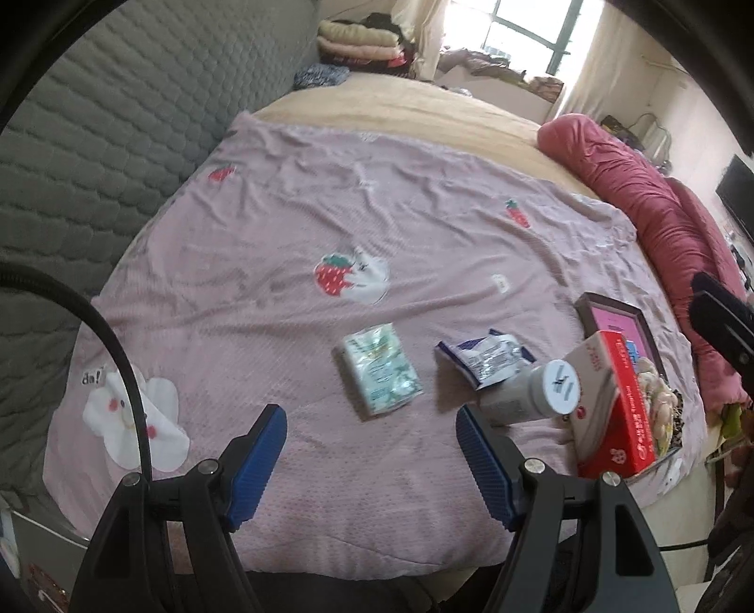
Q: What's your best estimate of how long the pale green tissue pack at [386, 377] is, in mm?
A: I make the pale green tissue pack at [386, 377] about 80 millimetres.
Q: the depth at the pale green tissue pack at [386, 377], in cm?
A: Depth: 26 centimetres.
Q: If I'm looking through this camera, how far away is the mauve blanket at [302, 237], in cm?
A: Looks like 36 centimetres.
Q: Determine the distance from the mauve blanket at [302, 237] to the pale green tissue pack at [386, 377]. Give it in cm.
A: approx 22 centimetres
